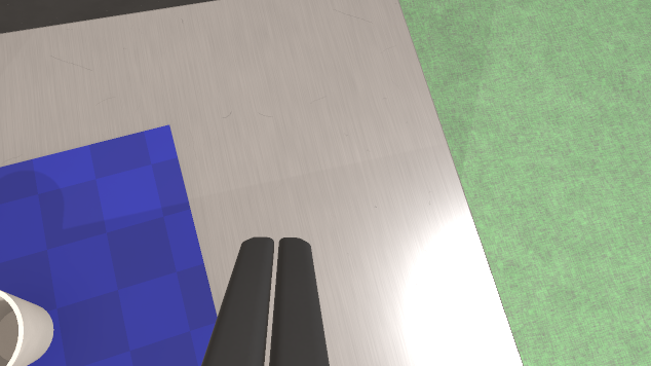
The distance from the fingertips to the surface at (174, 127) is 401 mm.
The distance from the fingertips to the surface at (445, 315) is 403 mm.
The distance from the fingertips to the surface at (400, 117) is 425 mm.
